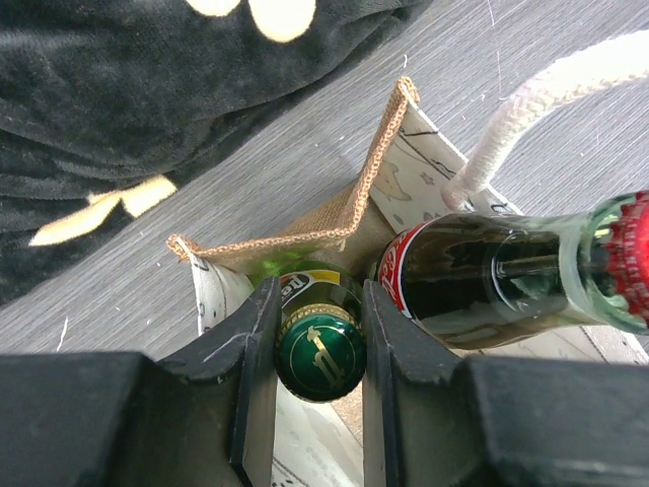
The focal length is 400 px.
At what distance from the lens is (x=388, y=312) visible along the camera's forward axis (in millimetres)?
111

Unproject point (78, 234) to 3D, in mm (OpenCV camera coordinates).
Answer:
(-179, -8, 286)

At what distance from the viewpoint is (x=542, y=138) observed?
33.4 centimetres

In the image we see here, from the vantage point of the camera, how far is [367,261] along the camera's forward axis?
0.307 metres

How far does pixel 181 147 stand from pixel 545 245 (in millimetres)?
235

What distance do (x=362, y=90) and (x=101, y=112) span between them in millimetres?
198

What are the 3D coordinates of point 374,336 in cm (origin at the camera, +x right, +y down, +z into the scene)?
(1.2, 2.2, 9.7)

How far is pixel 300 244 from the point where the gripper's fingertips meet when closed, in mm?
21

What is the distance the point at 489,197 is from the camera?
0.160 meters

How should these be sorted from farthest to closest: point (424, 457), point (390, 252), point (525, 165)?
point (525, 165) > point (390, 252) > point (424, 457)

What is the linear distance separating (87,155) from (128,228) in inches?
3.20

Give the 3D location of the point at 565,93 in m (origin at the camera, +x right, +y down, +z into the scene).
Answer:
(0.060, -0.038, 0.098)

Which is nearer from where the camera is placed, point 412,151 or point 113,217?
point 412,151

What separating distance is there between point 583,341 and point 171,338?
258 mm

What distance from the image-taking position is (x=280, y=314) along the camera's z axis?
12.4 cm

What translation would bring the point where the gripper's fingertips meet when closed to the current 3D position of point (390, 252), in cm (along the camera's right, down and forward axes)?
(3.2, -1.4, 3.0)

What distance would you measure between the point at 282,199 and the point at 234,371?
0.823 ft

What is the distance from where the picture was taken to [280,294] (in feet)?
0.432

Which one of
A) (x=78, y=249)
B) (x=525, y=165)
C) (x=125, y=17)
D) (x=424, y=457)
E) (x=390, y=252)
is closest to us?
(x=424, y=457)

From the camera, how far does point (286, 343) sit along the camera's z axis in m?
0.114

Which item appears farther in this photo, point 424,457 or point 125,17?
point 125,17

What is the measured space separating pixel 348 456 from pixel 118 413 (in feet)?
0.780

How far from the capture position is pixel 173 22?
8.57 inches

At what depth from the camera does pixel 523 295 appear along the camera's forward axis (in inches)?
3.95

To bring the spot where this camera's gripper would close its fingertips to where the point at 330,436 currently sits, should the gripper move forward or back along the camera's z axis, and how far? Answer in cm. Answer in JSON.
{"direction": "forward", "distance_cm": 9.1}

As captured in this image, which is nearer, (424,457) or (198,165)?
(424,457)

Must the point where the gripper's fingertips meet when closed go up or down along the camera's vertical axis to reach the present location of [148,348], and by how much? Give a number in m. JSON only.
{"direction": "down", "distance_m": 0.059}
